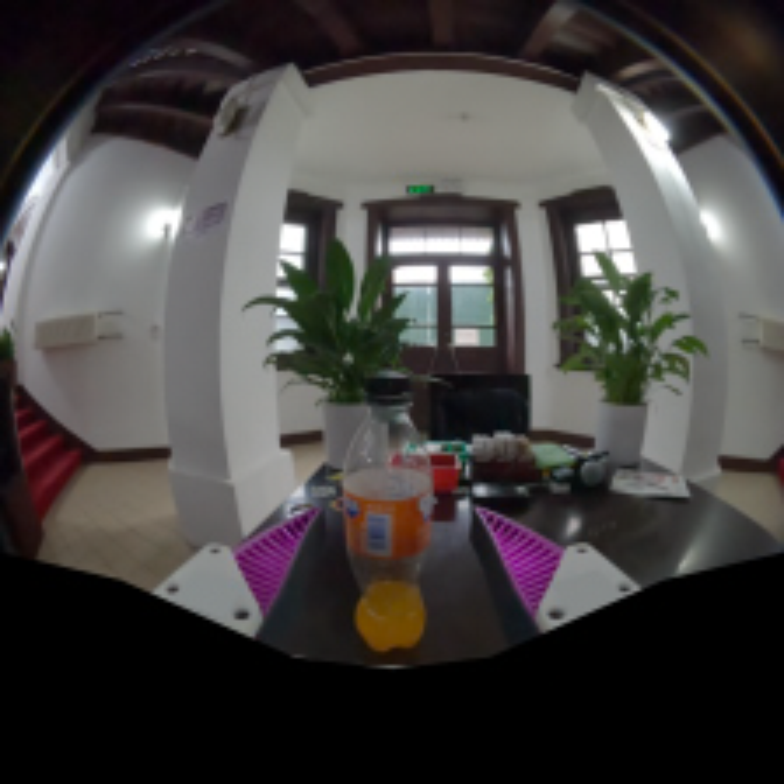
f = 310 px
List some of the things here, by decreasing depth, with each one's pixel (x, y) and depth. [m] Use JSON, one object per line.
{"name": "black monitor", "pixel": [463, 407], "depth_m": 1.147}
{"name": "green potted plant", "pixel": [337, 351], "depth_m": 0.647}
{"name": "green potted plant", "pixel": [621, 341], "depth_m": 0.635}
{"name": "red plastic box", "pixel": [446, 470], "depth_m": 0.551}

